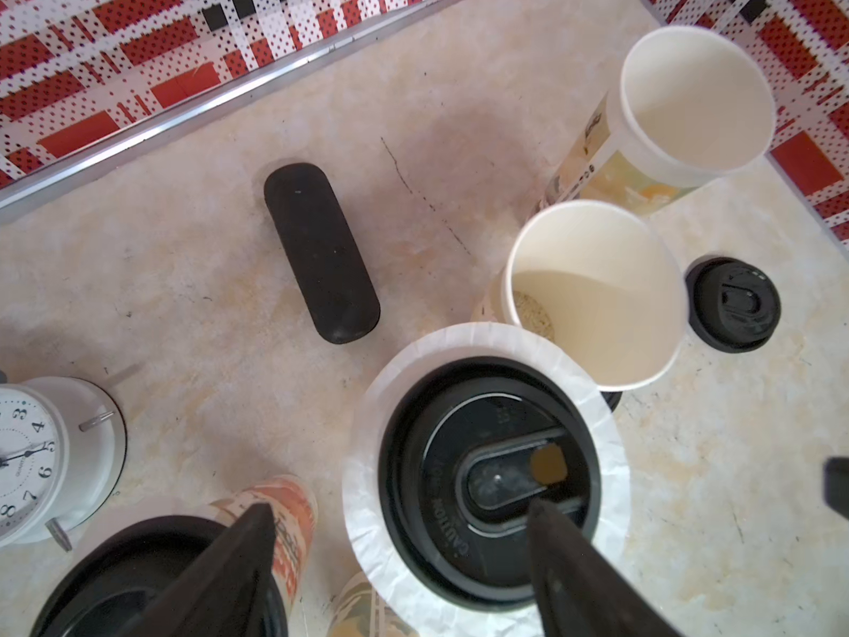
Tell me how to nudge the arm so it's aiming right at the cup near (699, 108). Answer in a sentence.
To line the gripper up with the cup near (699, 108), it should move 18.7 cm right and 9.5 cm up.

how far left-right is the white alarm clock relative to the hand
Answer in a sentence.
The off-center distance of the white alarm clock from the gripper centerline is 27.2 cm left.

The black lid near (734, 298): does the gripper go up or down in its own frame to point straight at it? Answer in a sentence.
In the end effector's frame, the vertical direction toward the black lid near (734, 298) is down.

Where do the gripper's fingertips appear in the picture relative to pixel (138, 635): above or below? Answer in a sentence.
The gripper's fingertips appear above pixel (138, 635) in the picture.

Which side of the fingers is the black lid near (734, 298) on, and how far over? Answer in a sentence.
For the fingers to line up with the black lid near (734, 298), the hand should shift 32.0 cm right.

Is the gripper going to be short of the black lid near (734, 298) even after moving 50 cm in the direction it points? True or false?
false

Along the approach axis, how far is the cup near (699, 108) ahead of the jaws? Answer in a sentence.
Projected onto the approach axis, the distance from the fingertips to the cup near (699, 108) comes to 19.3 cm.

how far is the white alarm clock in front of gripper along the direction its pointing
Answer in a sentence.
The remaining forward travel before the fingers are even with the white alarm clock is 12.6 cm.

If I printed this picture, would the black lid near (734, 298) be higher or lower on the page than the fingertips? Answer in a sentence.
The black lid near (734, 298) is higher in the picture.

